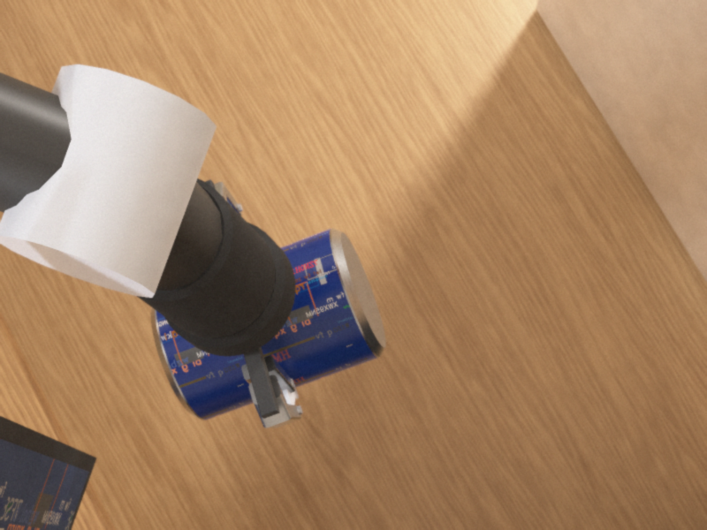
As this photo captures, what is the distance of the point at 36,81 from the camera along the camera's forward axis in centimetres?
191.0

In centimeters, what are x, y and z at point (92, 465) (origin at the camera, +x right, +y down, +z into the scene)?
(-14.9, 11.5, 89.7)

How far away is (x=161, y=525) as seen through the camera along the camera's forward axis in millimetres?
1805

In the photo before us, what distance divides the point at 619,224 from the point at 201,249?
125.2cm

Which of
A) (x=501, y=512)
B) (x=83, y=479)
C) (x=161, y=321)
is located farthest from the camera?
(x=501, y=512)

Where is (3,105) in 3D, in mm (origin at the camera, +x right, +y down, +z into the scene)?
(-134, -61, 601)

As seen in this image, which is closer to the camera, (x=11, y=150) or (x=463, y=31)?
(x=11, y=150)

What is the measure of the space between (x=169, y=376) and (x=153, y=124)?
0.242 metres

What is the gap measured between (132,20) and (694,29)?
0.748m

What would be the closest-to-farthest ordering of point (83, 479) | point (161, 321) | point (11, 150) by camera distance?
point (11, 150)
point (161, 321)
point (83, 479)

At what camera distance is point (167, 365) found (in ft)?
2.690

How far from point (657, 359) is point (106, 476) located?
65.7cm

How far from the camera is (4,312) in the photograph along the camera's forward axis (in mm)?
1855

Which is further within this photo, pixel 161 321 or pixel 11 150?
pixel 161 321

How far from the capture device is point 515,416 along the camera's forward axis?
1.825 m

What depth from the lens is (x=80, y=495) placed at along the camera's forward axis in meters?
0.892

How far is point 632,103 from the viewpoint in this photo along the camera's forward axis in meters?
1.761

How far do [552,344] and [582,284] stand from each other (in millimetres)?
80

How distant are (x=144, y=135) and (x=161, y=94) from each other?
1.8cm

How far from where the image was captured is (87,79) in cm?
61.3

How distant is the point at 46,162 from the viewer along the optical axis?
0.603 m

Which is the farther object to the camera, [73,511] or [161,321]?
[73,511]

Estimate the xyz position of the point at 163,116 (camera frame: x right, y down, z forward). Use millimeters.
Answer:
(-74, -58, 612)
